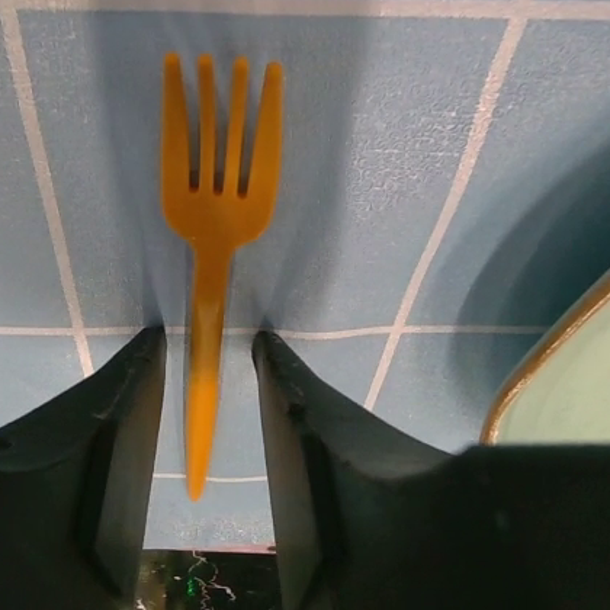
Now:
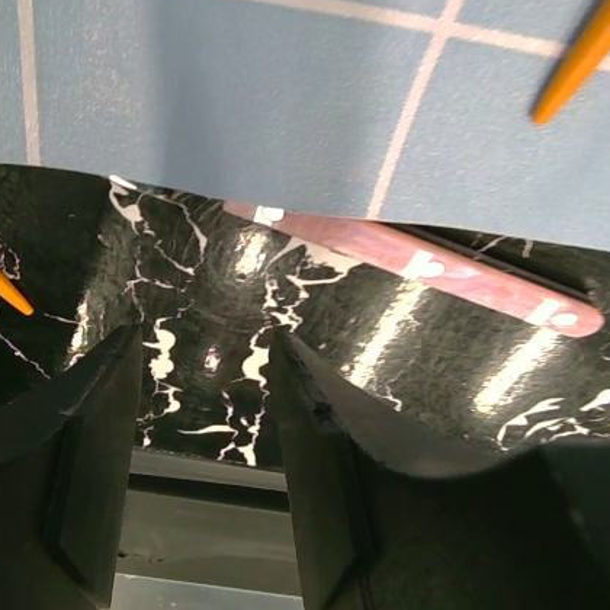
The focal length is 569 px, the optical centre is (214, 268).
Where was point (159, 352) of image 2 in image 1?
hidden
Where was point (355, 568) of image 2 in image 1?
on the gripper
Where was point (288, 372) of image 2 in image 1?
on the gripper
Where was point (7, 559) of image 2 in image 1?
on the gripper
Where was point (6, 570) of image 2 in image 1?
on the gripper
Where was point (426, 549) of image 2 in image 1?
on the gripper
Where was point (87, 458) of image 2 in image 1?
on the gripper
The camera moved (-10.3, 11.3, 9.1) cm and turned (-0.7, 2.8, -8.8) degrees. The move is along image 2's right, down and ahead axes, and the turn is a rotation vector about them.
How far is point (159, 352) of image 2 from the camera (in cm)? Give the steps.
In image 1: hidden, so can't triangulate
Depth ~ 19.7 cm
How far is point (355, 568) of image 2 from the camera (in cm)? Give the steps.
In image 1: it moves with the camera, so can't triangulate
Depth ~ 7.1 cm
